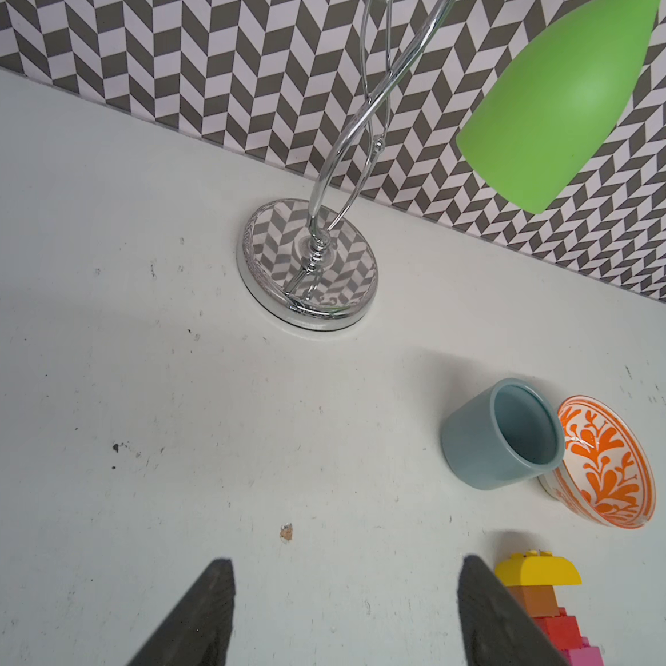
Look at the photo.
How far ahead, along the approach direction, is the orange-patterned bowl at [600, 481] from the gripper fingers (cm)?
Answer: 22.7 cm
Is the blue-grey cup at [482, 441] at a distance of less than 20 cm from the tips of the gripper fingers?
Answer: no
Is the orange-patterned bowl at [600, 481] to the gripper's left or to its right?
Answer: right
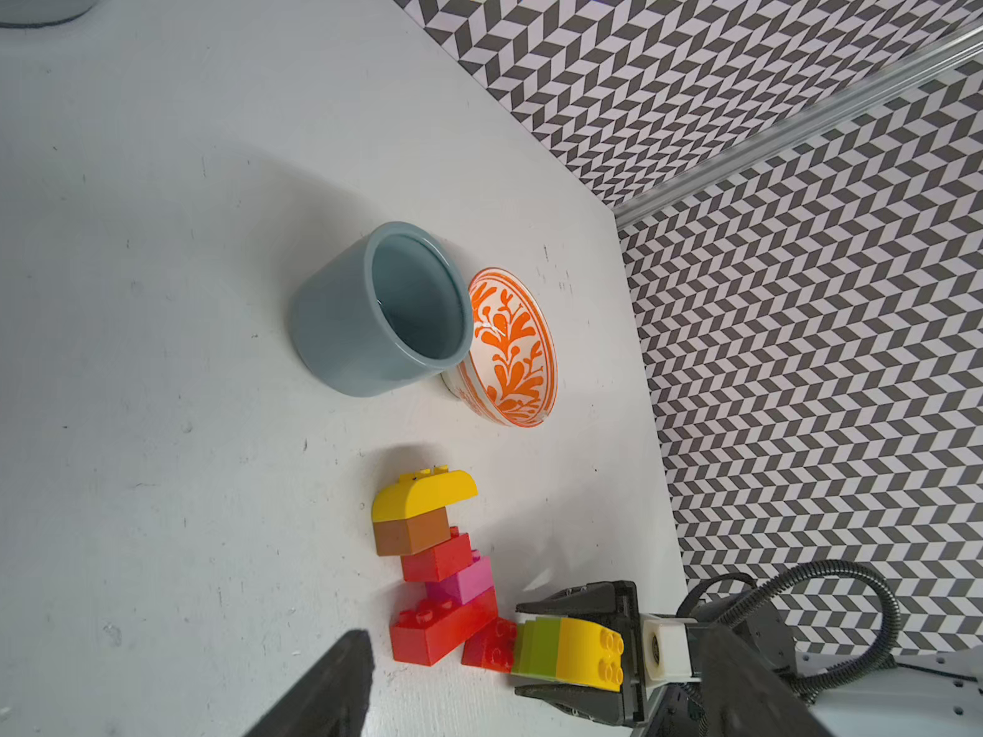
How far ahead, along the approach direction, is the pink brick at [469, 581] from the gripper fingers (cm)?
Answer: 13.4 cm
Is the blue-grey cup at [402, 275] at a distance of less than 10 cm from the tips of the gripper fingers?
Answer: no
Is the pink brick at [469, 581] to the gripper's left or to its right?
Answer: left
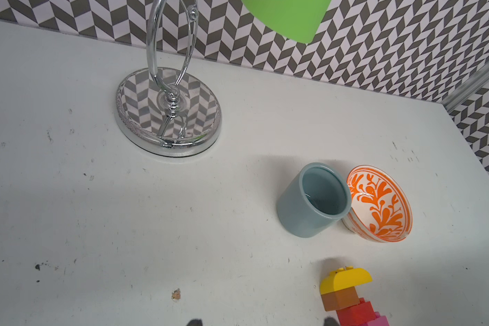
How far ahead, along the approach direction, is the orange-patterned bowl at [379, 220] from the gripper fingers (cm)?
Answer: 25.4 cm
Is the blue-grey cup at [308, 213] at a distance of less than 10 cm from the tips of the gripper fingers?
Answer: no
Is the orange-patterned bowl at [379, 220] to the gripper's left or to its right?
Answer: right
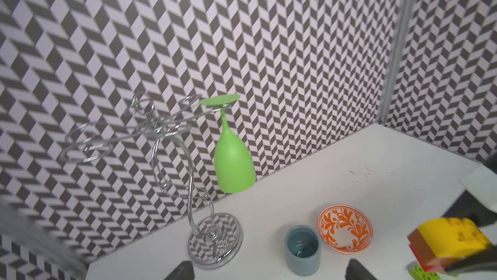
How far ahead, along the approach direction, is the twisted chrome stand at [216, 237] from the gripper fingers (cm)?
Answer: 27.9 cm
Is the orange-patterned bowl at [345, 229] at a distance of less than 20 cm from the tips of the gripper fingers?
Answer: no
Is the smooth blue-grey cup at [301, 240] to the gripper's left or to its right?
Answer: right
